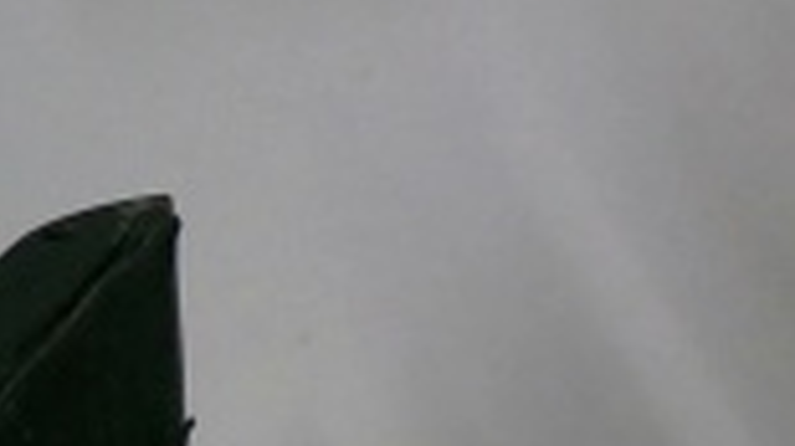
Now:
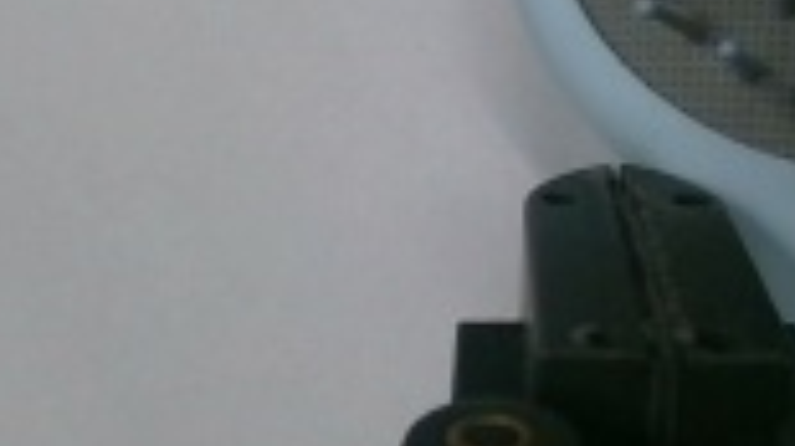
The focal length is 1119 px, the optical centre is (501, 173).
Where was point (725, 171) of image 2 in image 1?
out of view
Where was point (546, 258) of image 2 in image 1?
on the gripper
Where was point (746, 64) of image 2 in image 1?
out of view
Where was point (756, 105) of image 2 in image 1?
out of view
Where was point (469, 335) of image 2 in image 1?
on the gripper
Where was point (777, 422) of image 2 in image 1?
on the gripper
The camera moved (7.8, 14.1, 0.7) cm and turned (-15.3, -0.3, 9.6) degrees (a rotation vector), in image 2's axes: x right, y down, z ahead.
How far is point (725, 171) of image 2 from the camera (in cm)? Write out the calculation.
Match in image 1: out of view, so can't triangulate
Estimated depth ≈ 9.4 cm
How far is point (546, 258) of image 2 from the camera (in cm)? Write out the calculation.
Match in image 1: it moves with the camera, so can't triangulate
Estimated depth ≈ 8.6 cm
